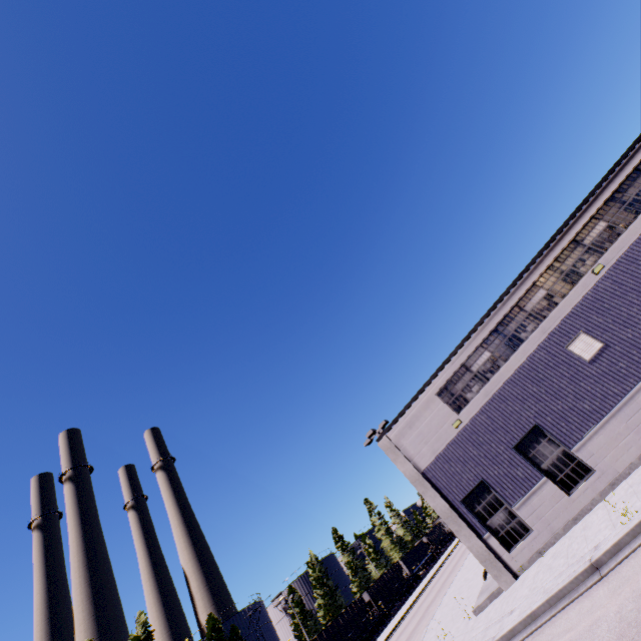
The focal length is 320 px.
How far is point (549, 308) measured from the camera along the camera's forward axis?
15133 mm

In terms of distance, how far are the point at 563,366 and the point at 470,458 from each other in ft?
19.4

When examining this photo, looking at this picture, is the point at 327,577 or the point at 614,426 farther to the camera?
the point at 327,577

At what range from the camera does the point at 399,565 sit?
5316 centimetres

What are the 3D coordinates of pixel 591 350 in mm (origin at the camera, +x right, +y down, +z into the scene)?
(11636, 1269, 13766)

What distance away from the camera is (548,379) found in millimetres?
14367

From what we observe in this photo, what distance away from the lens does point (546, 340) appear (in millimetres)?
14773

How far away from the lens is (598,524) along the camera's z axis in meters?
10.9

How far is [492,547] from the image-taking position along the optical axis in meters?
14.0

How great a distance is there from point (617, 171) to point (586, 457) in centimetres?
1293

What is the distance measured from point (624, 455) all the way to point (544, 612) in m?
6.84

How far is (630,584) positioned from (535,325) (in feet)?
33.8

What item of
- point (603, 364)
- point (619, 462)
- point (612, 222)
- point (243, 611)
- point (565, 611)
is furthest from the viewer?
point (243, 611)

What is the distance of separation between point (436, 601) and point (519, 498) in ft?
67.1

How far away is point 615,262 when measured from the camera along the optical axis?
14062 mm

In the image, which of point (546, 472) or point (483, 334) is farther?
point (483, 334)

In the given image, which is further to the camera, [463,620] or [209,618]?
[209,618]

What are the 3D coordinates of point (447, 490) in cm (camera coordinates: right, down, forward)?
(612, 821, 1549)

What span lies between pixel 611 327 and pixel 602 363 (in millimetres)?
1597

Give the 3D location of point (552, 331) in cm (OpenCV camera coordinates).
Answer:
(1065, 48, 1473)

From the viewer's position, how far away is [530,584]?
37.9 feet

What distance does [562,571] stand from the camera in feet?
33.3

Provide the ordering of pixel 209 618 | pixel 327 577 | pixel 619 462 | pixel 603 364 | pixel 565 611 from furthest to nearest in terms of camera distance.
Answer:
pixel 327 577 > pixel 209 618 > pixel 603 364 > pixel 619 462 > pixel 565 611
